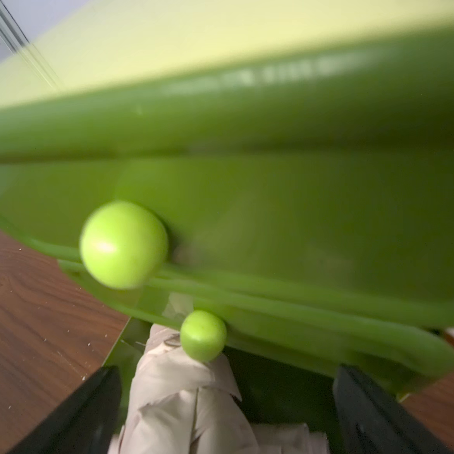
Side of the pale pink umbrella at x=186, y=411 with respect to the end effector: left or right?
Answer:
left
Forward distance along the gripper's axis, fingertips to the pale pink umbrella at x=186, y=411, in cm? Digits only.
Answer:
2.4
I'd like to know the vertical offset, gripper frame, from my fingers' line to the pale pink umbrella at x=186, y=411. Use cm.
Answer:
down by 5.7
